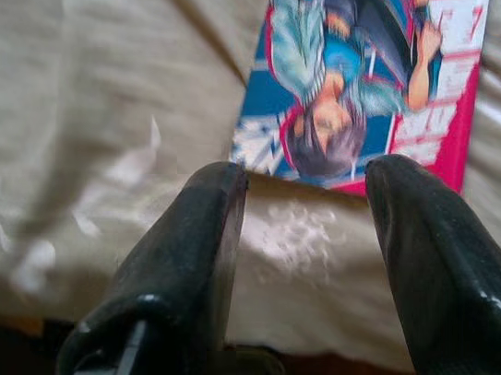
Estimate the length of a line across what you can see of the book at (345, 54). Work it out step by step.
Physical span ≈ 14.2 cm
Edges: (259, 42), (477, 73)
Span in pixels = sqrt((477 - 259)^2 + (73 - 42)^2) = 220 px
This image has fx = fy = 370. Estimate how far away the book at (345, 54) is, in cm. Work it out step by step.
Depth = focal length * physical span / span in pixels = 370 * 14.2 / 220 = 23.9 cm
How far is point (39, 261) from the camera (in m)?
0.223
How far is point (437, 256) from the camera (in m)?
0.062
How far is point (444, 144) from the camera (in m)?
0.230
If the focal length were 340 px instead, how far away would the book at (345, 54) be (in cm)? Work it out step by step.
Depth = focal length * physical span / span in pixels = 340 * 14.2 / 220 = 21.9 cm
